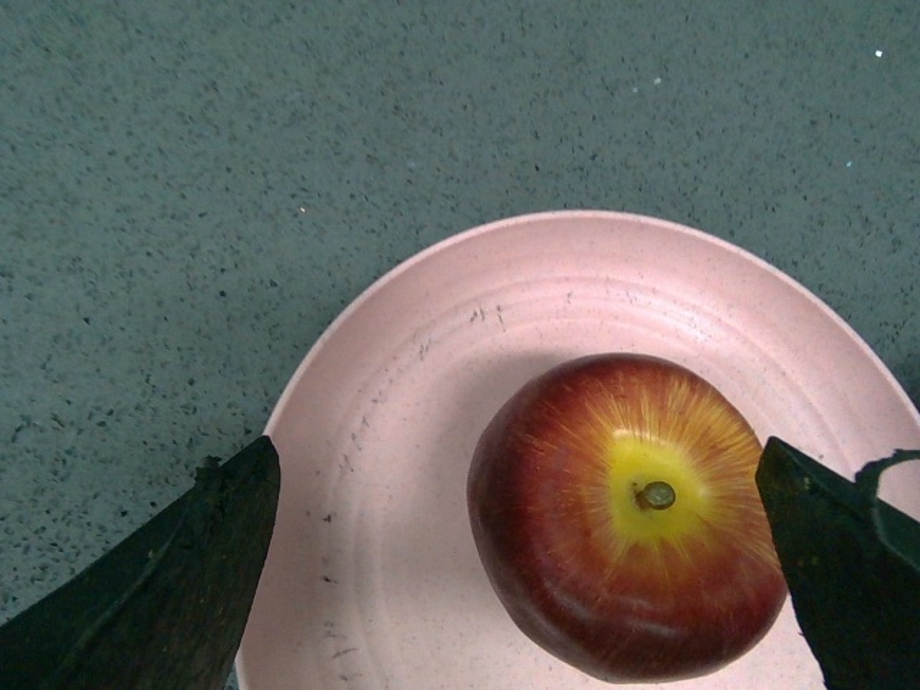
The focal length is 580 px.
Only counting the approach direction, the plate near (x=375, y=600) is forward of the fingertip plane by 1.4 inches.
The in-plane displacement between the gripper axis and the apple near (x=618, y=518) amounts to 0.9 inches to the right and 1.0 inches down.
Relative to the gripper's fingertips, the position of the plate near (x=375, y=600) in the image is lower.
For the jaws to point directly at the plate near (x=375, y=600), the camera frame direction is down.
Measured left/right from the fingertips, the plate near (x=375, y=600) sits 1.4 inches to the left.
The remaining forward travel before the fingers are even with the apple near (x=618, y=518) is 0.4 inches.
